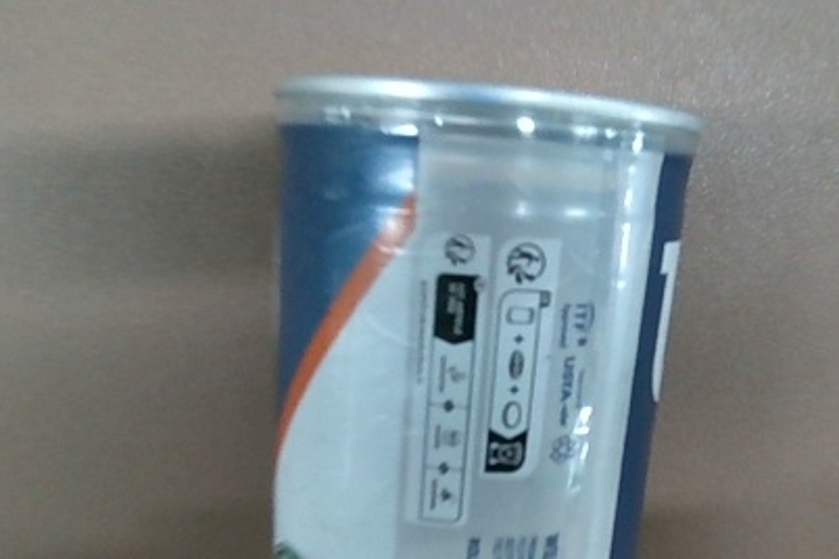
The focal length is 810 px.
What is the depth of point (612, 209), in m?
0.122
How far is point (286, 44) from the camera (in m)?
0.172
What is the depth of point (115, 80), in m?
0.175
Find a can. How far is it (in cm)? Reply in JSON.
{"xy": [476, 518], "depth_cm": 13.0}
